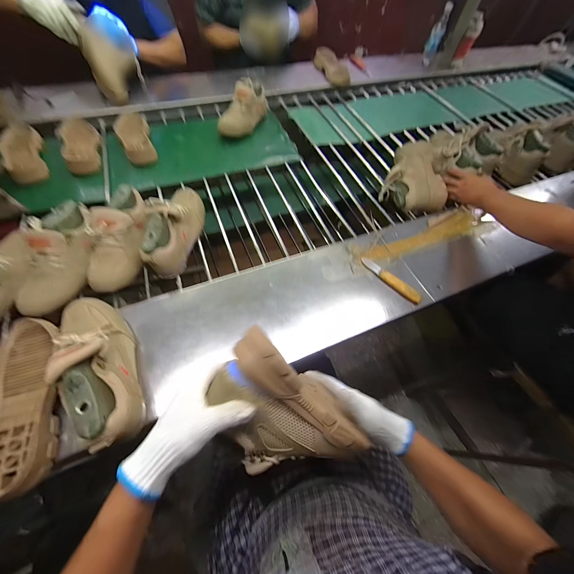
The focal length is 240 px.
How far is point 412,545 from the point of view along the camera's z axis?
27.6 centimetres

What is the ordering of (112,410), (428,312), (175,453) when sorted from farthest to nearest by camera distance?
(428,312)
(112,410)
(175,453)

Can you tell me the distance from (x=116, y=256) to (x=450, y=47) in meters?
1.665

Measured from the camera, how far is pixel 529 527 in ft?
1.080

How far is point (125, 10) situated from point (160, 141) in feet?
1.961

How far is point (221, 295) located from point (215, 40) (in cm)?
135.8

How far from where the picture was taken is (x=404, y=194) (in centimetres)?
71.8

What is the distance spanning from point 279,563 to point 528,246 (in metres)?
0.804

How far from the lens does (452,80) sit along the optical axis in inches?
47.76

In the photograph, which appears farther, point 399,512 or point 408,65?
point 408,65

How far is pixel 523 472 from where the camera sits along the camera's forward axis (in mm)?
1040

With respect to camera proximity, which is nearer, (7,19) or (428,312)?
(7,19)

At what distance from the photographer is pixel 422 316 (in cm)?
170.7

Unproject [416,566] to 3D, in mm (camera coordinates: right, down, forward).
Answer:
(127, 275, 238)

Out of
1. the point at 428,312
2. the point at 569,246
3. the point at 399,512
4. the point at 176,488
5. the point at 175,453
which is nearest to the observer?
the point at 175,453

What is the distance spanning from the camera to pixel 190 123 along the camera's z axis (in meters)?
0.923

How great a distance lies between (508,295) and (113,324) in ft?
2.927

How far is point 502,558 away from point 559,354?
1.366ft

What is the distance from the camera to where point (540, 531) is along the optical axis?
32.7 cm

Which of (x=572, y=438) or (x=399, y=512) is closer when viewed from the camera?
(x=399, y=512)

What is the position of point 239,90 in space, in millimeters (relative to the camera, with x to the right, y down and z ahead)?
(-167, -687, 846)

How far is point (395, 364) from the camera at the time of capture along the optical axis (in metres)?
1.225

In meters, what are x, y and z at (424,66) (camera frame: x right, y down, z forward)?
(0.697, -1.122, 1.231)
